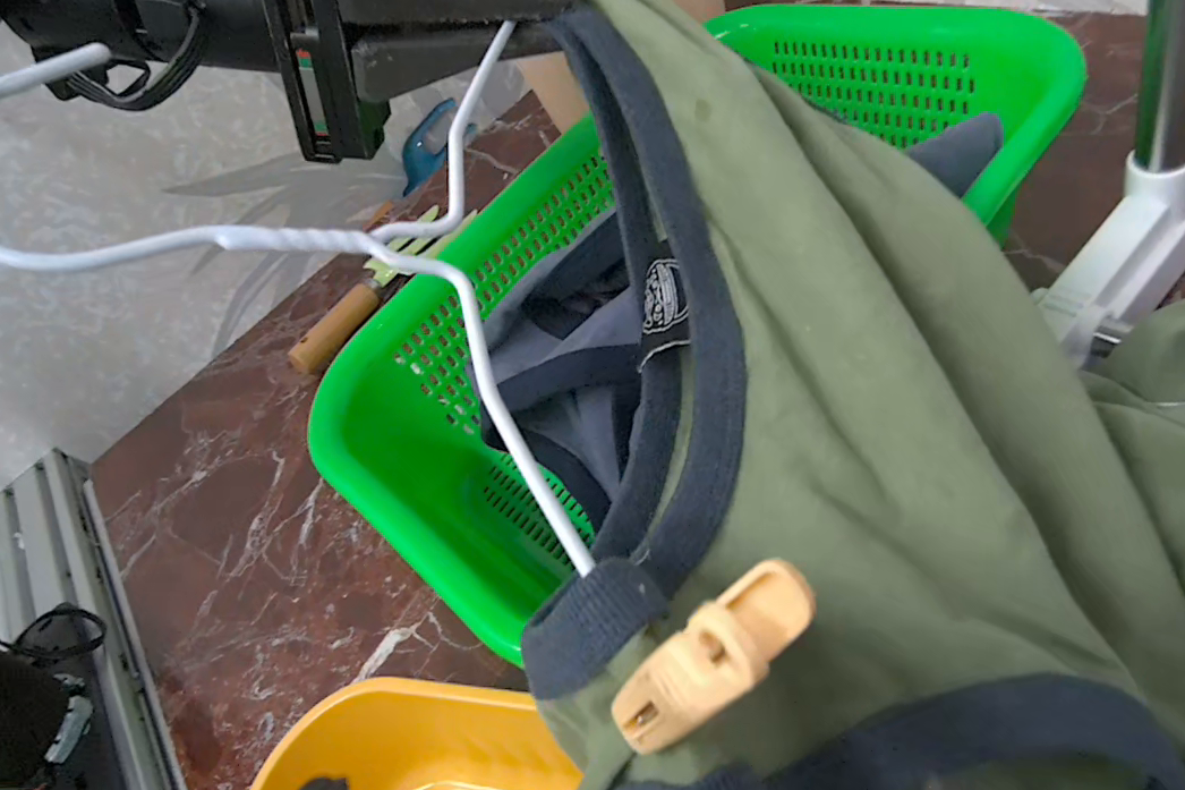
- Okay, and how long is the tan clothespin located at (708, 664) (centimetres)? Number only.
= 4.2
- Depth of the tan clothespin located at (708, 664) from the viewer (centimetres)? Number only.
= 12.4
